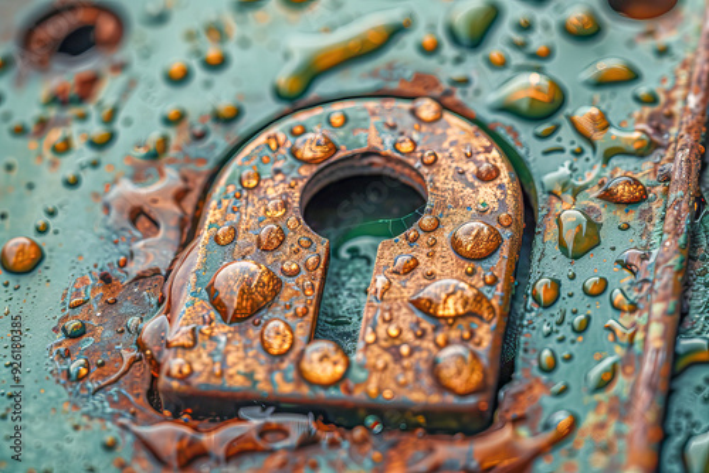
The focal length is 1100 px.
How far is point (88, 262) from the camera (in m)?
0.095
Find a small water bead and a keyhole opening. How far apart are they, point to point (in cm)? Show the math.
Small water bead: at (241, 289), depth ≈ 8.6 cm
Keyhole opening: at (358, 232), depth ≈ 9.5 cm
Offset in the image plane ≈ 1.0 cm
Depth offset = 9.5 - 8.6 = 0.9 cm
Distance = √(offset in the image plane² + depth offset²) = √(1.0² + 0.9²) = 1.3 cm
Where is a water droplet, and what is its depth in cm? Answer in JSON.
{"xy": [453, 300], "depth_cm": 8.4}
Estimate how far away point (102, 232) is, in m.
0.097
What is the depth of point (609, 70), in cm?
9.9
